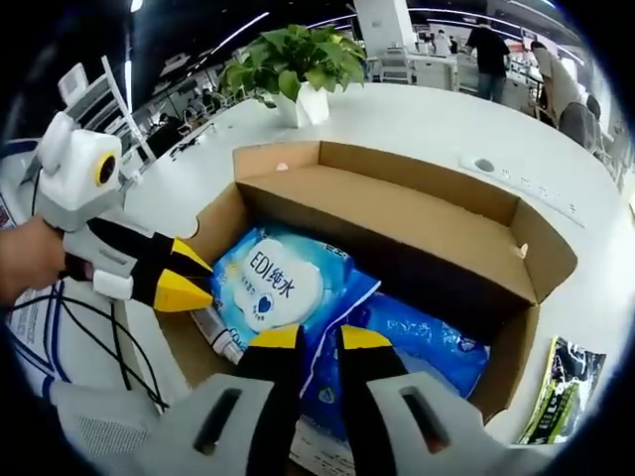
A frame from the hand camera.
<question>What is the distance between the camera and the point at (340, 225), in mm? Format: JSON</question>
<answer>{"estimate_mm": 147}</answer>
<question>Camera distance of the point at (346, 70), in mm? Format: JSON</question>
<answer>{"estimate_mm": 375}</answer>
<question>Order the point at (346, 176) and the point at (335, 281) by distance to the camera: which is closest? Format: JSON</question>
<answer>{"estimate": "point at (335, 281)"}</answer>
